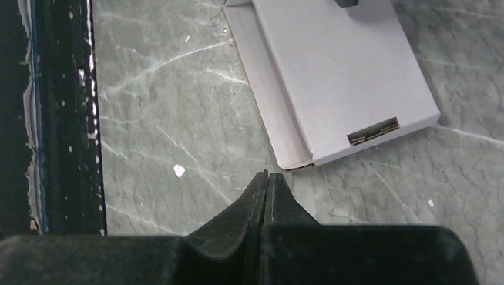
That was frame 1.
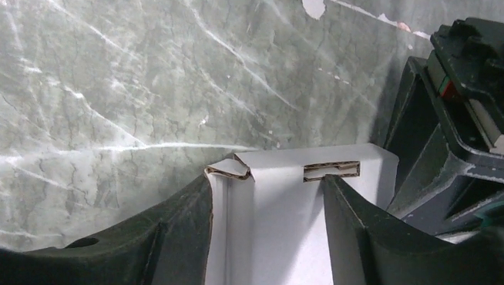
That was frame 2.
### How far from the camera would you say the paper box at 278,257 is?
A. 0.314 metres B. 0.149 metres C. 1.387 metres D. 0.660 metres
B. 0.149 metres

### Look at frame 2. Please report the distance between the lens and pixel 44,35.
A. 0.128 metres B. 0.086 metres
A. 0.128 metres

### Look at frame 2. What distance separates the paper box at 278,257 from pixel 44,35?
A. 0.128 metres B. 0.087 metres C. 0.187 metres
A. 0.128 metres

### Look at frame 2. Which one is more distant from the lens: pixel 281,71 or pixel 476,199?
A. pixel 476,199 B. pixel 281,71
B. pixel 281,71

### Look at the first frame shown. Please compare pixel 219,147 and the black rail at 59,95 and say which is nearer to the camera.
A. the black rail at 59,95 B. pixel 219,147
B. pixel 219,147

